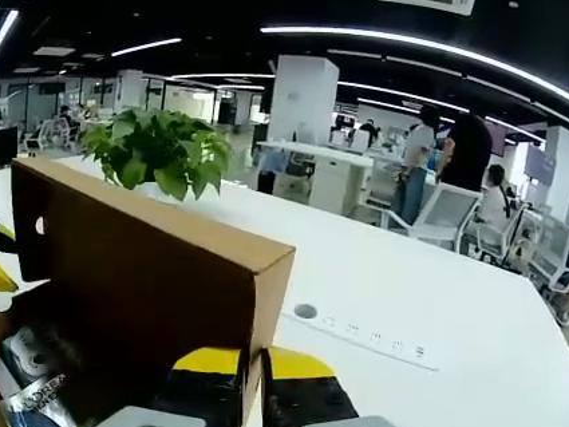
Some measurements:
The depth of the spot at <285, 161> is 402 centimeters.
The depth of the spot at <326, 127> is 560 centimeters.
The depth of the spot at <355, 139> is 549 centimeters.
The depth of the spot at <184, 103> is 538 centimeters.
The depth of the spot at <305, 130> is 542 centimeters.
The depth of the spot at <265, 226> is 81 centimeters.
